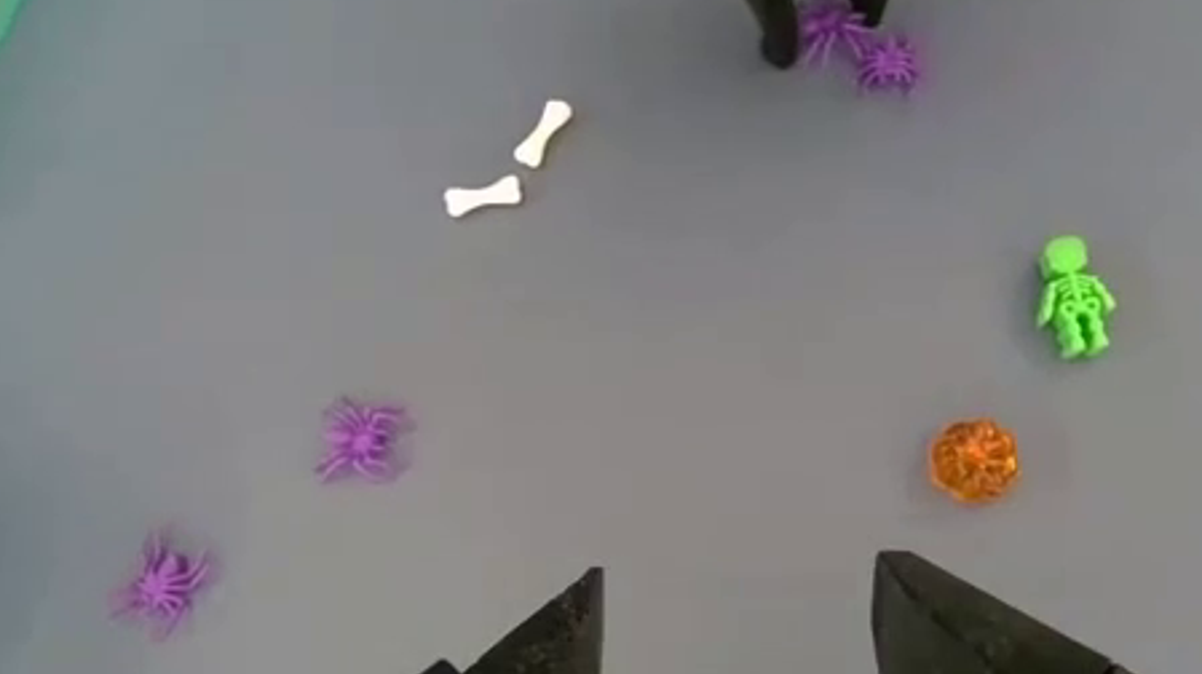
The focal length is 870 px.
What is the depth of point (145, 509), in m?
0.273
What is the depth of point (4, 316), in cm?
29.9
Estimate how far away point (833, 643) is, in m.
0.237
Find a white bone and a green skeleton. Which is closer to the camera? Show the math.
White bone: at (558, 113), depth ≈ 28.9 cm
Green skeleton: at (1074, 308), depth ≈ 24.4 cm
Compare the depths: 24.4 < 28.9
Closer to the camera: green skeleton
